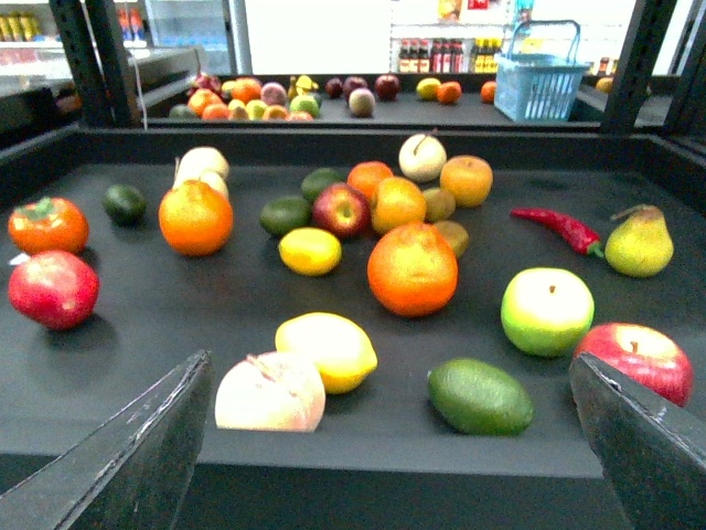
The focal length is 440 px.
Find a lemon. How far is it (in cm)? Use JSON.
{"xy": [309, 251], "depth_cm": 55.1}
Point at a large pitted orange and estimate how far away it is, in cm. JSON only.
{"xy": [412, 269], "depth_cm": 45.7}
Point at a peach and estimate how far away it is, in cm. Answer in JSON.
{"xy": [271, 394], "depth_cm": 30.6}
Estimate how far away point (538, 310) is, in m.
0.405
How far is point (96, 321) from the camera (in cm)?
47.8
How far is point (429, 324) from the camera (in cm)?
47.2
